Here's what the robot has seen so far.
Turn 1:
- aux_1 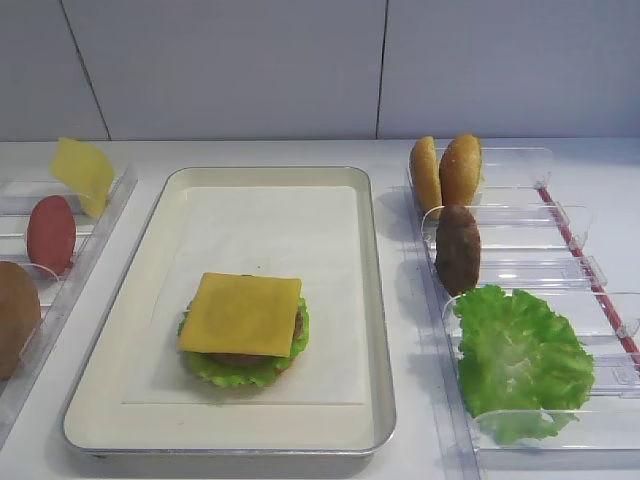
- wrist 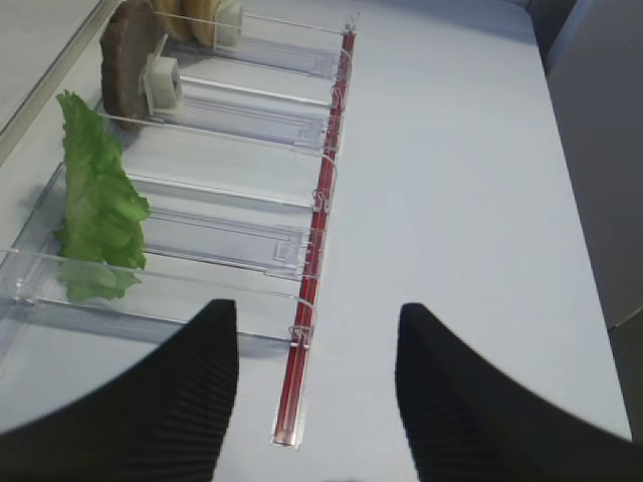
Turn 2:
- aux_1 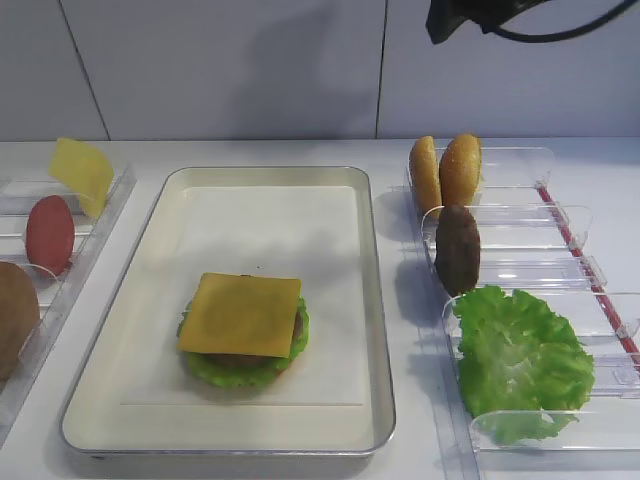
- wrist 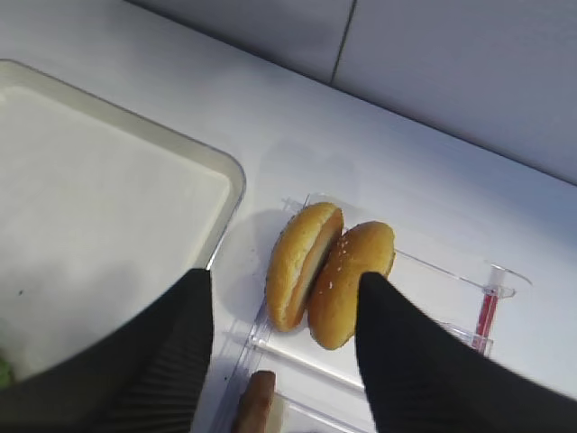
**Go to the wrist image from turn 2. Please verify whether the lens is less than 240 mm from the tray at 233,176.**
no

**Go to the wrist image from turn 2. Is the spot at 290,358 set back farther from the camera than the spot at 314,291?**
yes

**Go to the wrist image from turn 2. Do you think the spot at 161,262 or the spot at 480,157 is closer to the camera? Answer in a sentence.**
The closer one is the spot at 161,262.

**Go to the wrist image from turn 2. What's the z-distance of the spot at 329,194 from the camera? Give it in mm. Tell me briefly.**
Depth: 392 mm.

